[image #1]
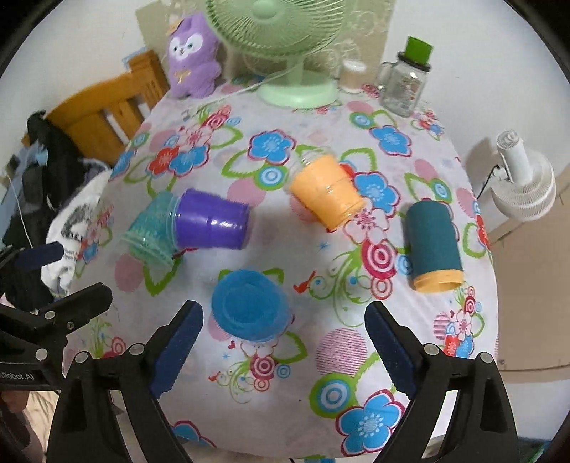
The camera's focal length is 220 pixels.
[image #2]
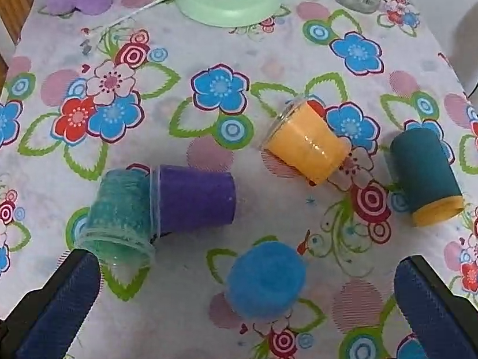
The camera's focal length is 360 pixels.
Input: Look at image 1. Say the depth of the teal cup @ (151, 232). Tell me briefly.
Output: The depth is 20 centimeters.
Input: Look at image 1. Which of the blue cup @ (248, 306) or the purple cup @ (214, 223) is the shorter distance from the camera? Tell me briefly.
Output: The nearer one is the blue cup.
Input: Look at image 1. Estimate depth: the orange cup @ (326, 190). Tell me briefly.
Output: 22 centimeters, roughly.
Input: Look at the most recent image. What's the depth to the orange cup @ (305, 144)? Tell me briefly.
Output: Depth: 36 centimeters.
